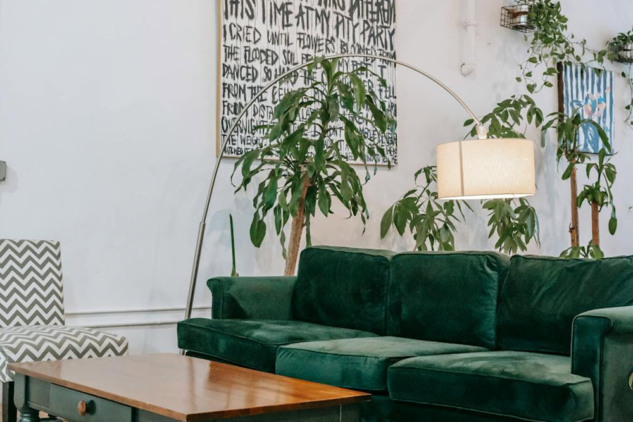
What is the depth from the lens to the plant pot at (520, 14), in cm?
582.8
